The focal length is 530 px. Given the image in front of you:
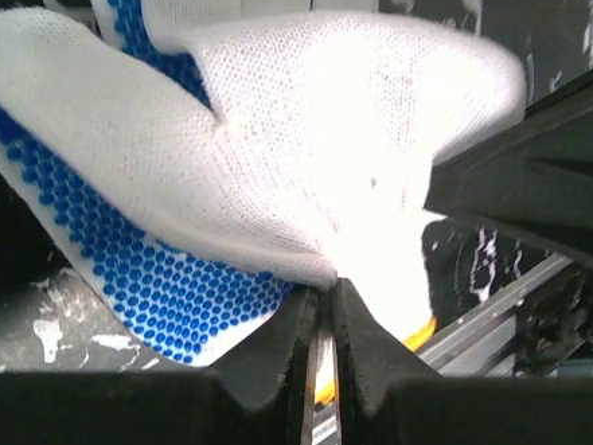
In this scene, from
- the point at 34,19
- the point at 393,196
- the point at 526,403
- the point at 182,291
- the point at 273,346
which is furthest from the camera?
the point at 182,291

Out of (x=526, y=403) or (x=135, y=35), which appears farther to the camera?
(x=135, y=35)

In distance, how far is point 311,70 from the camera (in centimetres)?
12.8

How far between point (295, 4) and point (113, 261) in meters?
0.100

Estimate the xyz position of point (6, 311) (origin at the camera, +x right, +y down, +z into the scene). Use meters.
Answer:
(-0.082, 0.025, 0.152)

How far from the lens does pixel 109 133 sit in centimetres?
12.5

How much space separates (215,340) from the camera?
0.626 feet

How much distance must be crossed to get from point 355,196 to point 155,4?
0.253ft

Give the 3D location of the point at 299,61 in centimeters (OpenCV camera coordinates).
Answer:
(0.1, -3.9, 12.7)

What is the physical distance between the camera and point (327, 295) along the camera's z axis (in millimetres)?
140

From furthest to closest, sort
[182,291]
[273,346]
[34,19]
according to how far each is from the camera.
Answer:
1. [182,291]
2. [34,19]
3. [273,346]

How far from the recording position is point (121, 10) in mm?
148

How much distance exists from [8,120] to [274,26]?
7.2 centimetres

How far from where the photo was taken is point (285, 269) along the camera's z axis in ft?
0.453

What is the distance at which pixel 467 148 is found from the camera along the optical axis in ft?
0.509

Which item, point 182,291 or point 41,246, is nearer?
point 41,246

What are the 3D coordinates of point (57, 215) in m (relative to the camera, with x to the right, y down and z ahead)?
(-0.067, -0.002, 0.151)

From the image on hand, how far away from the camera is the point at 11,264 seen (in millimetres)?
150

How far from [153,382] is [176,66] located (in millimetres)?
139

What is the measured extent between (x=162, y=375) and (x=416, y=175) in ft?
0.403

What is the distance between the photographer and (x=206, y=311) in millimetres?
186

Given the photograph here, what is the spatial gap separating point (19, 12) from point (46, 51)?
1.1 cm
